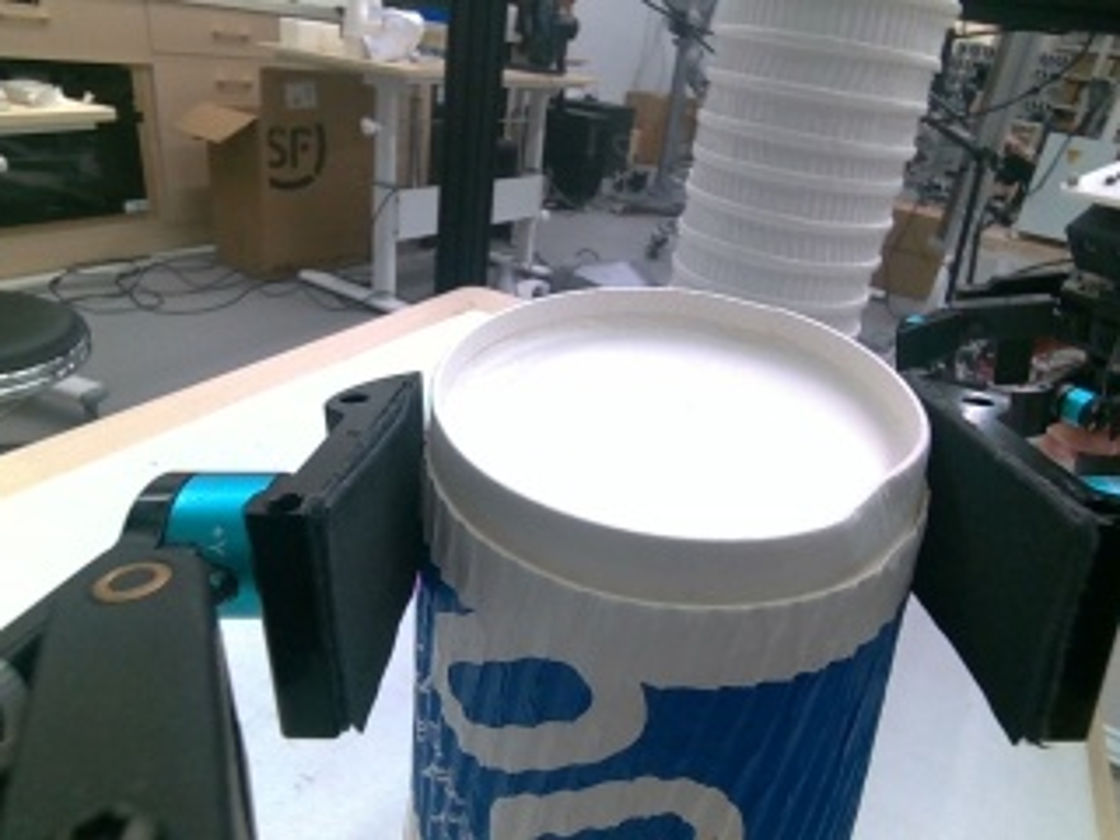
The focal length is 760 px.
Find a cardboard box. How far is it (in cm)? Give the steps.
Location: (292, 148)
Edges: (272, 67), (284, 274)
Size in pixels = √((284 − 272)² + (274 − 67)²) = 207 px
True size ≈ 62.7 cm
Distance from the camera = focal length × true size ÷ size in pixels = 760 × 62.7 ÷ 207 = 230.2 cm
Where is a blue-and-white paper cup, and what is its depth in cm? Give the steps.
Location: (677, 442)
Edges: (433, 560), (909, 577)
Size in pixels = √((909 − 433)² + (577 − 560)²) = 476 px
True size ≈ 5.4 cm
Distance from the camera = focal length × true size ÷ size in pixels = 760 × 5.4 ÷ 476 = 8.6 cm
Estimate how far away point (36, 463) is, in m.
0.414
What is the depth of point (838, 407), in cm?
10.2
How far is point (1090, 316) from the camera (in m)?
0.365
